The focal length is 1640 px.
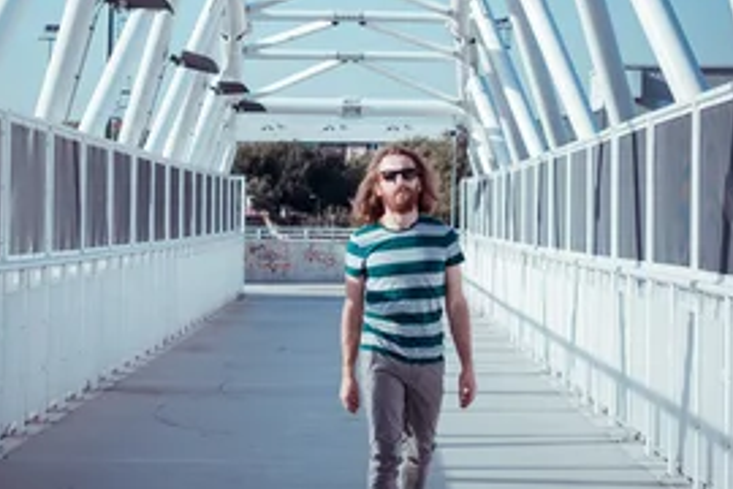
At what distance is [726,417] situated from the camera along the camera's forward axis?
8.80 meters

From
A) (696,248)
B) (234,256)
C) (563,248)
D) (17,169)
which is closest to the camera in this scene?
(696,248)

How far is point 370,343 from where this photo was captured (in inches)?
276

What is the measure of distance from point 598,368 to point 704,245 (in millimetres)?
4131

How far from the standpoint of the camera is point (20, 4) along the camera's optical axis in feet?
51.1

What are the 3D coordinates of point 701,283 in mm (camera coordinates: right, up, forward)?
(1942, -227, 9556)

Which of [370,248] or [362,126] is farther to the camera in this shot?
[362,126]

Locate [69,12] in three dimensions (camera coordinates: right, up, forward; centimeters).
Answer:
(-360, 281, 1965)

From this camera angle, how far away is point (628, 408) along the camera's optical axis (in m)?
12.3

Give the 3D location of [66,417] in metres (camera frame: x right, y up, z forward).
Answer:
(-2.41, -1.38, 13.10)

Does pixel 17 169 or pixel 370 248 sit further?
pixel 17 169

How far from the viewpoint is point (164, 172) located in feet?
74.2

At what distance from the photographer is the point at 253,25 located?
45.3 meters

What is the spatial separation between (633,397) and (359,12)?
1288 inches

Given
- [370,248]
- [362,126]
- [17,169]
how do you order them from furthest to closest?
[362,126] → [17,169] → [370,248]

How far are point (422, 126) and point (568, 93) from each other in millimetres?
30884

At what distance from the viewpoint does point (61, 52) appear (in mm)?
19155

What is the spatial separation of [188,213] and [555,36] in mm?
6621

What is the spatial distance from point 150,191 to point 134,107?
6.44 meters

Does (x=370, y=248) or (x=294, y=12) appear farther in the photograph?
(x=294, y=12)

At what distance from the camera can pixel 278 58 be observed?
157ft

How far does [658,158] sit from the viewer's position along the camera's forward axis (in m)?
11.5

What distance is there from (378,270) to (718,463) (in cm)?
296
